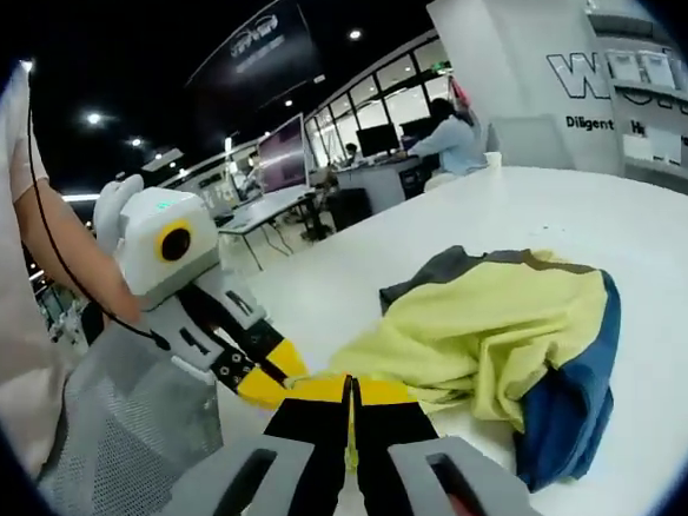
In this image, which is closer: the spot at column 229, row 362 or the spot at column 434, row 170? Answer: spot at column 229, row 362
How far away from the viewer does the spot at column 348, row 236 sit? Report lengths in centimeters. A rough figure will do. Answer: 65
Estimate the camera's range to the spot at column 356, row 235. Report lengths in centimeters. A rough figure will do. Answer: 64
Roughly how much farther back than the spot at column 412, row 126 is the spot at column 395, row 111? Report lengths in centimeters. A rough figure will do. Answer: 52
